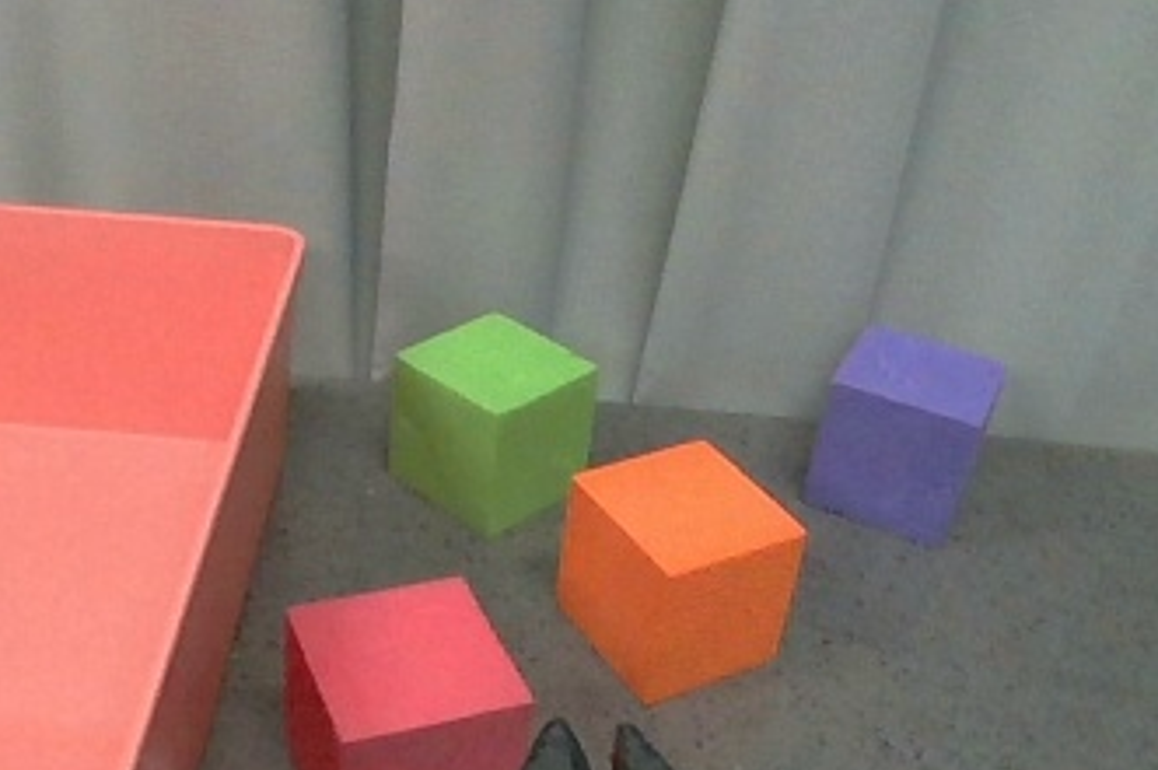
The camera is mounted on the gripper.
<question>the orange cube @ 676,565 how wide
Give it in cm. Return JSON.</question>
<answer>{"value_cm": 9.2}</answer>
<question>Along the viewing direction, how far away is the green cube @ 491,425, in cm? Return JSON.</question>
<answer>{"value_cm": 53.9}</answer>
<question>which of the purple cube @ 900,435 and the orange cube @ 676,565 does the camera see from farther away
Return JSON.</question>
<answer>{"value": "purple cube"}</answer>
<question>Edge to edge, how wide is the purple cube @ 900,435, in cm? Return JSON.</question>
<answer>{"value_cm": 6.2}</answer>
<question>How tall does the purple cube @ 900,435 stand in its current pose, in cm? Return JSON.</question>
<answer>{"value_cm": 6.5}</answer>
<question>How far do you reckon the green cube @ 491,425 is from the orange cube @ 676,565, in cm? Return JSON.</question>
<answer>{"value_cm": 10.8}</answer>
